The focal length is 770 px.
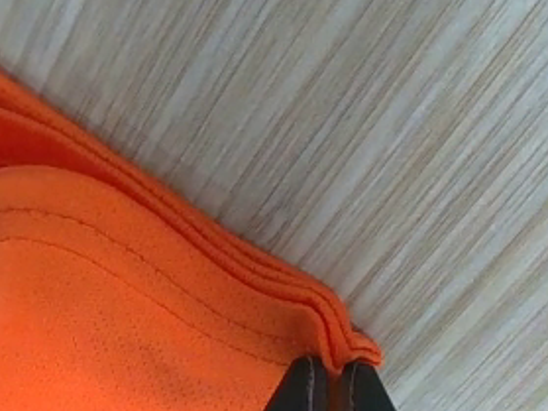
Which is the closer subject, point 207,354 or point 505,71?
point 505,71

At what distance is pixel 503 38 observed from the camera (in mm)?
124

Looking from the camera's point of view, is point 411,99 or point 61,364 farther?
point 61,364

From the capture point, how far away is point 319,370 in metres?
0.136

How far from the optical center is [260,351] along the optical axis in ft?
0.487

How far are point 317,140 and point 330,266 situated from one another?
24 millimetres

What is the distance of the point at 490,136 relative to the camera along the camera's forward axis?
0.426 ft

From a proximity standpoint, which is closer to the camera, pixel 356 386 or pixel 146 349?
pixel 356 386

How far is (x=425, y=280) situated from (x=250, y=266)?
1.28 inches

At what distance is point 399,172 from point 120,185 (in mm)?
50

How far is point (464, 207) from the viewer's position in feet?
0.442

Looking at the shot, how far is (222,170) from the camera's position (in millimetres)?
141

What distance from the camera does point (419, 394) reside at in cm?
14.9

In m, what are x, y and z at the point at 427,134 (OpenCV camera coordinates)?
(0.026, -0.012, 0.132)

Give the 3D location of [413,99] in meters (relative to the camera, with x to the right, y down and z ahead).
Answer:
(0.024, -0.018, 0.130)

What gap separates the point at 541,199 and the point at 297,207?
43mm

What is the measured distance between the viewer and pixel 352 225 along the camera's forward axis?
0.140 m

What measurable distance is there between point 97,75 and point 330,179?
44 mm

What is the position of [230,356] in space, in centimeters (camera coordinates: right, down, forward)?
(-0.8, 3.0, 14.9)

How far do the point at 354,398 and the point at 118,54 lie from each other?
0.071 meters

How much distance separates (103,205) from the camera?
0.465 ft
